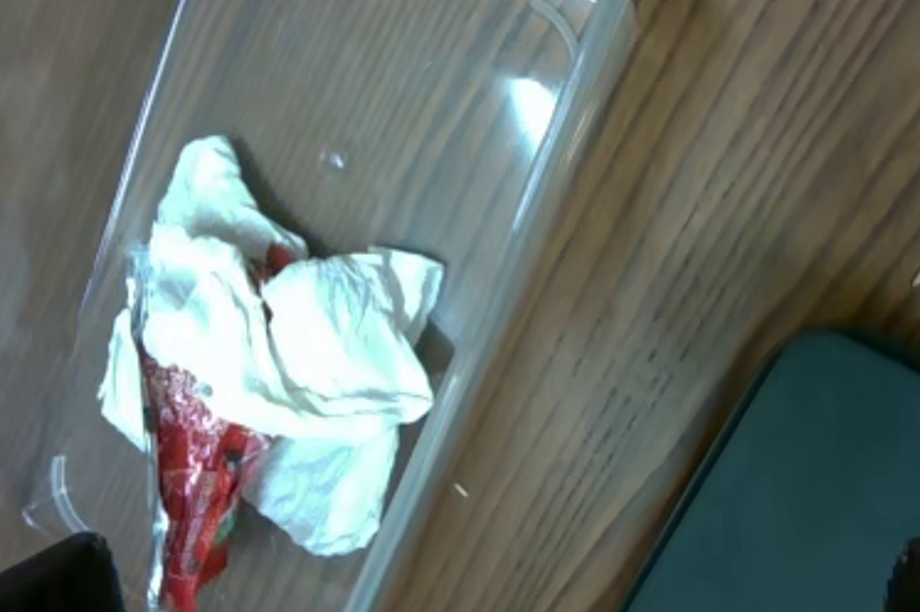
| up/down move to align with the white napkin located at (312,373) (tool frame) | down 6.3 cm |
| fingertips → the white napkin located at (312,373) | 17.6 cm |
